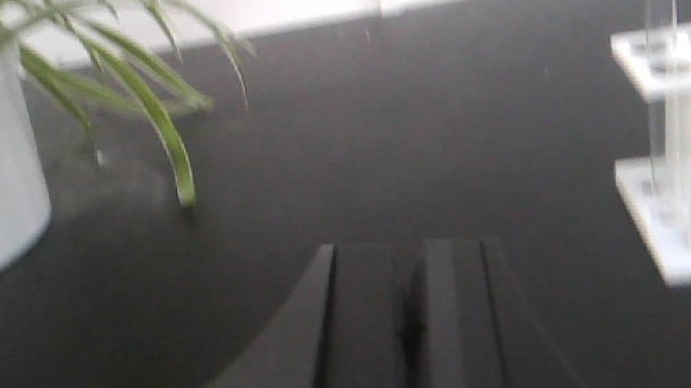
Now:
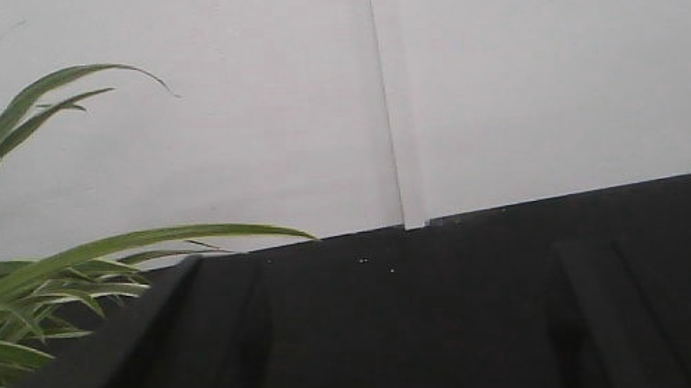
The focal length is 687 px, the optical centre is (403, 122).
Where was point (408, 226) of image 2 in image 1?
[385, 13]
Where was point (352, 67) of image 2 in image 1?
out of view
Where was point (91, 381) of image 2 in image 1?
on the gripper
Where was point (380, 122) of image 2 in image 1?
out of view
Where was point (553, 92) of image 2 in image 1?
out of view
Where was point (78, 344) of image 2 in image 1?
on the gripper
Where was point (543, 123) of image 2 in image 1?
out of view
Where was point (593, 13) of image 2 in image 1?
out of view
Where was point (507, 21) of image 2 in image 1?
out of view
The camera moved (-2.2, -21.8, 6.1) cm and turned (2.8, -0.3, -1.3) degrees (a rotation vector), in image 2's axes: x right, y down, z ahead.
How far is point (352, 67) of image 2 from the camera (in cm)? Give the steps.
Match in image 1: out of view, so can't triangulate
Depth by eye ≈ 72.0 cm
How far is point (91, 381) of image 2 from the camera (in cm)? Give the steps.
Match in image 1: it moves with the camera, so can't triangulate
Depth by eye ≈ 7.8 cm
